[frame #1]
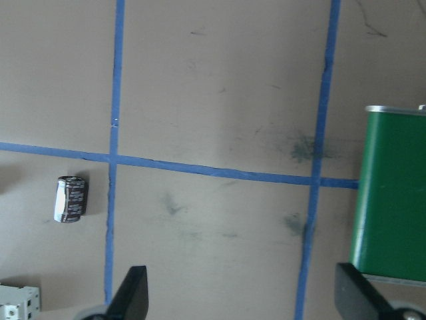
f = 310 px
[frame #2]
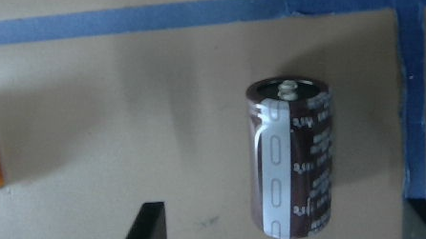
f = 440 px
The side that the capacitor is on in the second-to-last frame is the left.
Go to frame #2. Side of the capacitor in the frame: right.
